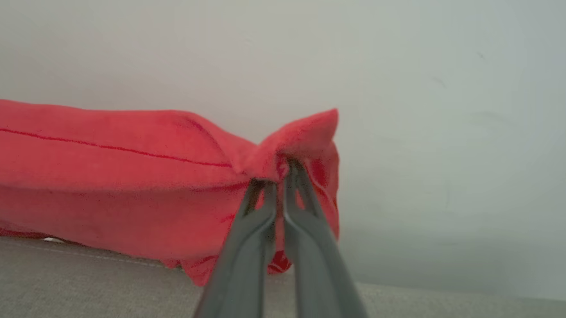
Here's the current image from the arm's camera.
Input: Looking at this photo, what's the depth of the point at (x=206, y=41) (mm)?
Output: 254 mm.
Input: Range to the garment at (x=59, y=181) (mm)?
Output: 146 mm.
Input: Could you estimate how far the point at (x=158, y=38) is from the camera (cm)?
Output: 25.6 cm.
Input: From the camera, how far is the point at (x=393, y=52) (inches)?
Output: 9.6 in.
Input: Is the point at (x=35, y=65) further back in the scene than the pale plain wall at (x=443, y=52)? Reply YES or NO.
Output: YES.
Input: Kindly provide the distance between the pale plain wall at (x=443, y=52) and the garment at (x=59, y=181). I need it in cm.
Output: 26.4 cm.
